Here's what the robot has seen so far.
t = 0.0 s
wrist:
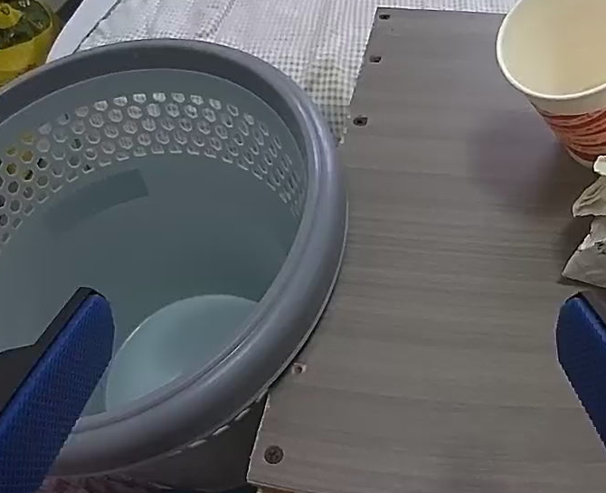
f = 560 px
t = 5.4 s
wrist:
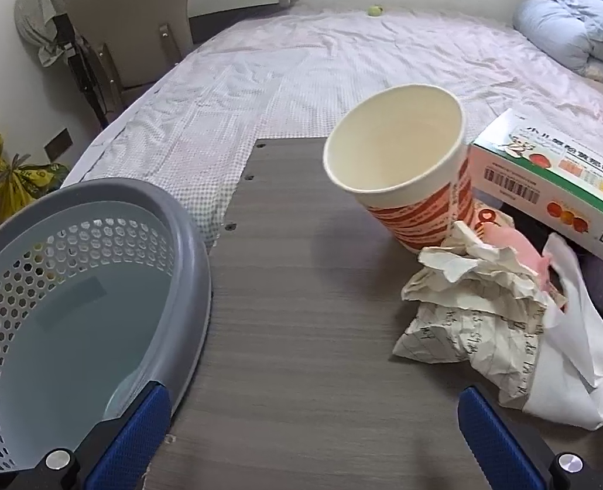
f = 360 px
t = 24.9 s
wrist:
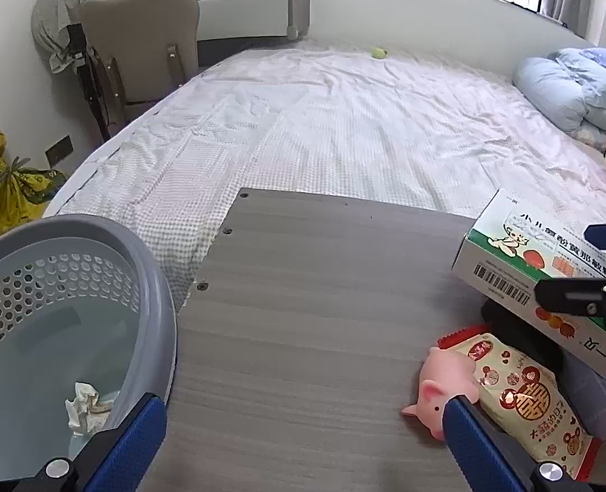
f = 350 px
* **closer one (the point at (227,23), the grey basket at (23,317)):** The grey basket at (23,317).
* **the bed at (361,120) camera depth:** 675 millimetres.
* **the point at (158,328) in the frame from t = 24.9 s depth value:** 173 millimetres.
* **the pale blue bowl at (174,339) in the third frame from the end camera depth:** 483 millimetres.
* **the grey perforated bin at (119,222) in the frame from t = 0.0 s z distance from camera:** 433 millimetres.
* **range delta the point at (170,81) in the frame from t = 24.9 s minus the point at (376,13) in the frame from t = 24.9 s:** -267 millimetres.
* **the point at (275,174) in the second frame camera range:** 287 millimetres.
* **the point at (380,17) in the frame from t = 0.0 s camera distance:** 358 millimetres.
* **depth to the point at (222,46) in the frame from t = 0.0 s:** 318 millimetres.
